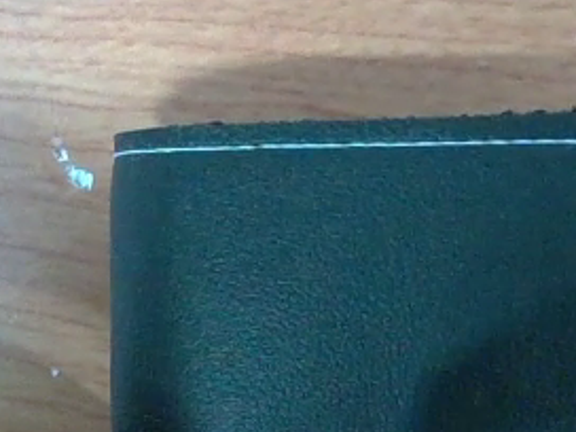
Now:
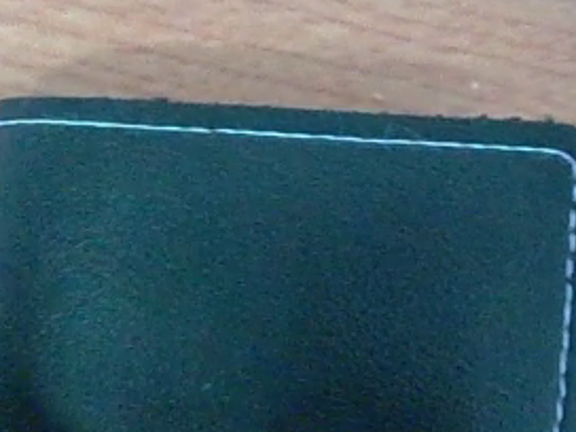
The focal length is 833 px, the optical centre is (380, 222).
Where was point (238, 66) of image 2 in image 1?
[352, 55]
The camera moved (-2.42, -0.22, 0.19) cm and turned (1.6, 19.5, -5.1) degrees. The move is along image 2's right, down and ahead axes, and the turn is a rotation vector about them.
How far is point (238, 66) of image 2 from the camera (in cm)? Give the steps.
Match in image 1: (352, 55)
Lens distortion: small
With the camera's turn undone = (352, 55) rotated by (-1.6, -19.5, 5.1) degrees = (70, 53)
Shift in x = 70 - 238 = -168 px
Pixels from centre = 70 - 380 = -310 px
Depth = (focal length * move right - pixels from centre * move ahead) / shift = (833 * (-2.42) - (-310) * 0.19) / (-168) = (-2015.86 - (-58.9)) / (-168) = -1956.96 / (-168) = 11.6 cm
